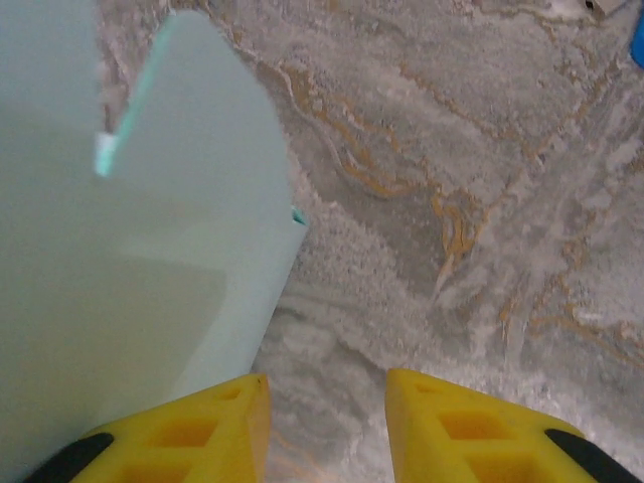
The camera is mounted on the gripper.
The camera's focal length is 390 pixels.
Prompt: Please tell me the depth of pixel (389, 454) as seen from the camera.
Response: About 7.0in.

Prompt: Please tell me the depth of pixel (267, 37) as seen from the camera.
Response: About 7.6in.

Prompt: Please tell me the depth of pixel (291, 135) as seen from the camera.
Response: About 7.5in.

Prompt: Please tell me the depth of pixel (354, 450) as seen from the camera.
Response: About 7.1in.

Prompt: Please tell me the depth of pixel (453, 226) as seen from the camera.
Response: About 7.0in.

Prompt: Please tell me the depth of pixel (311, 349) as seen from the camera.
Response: About 7.3in.

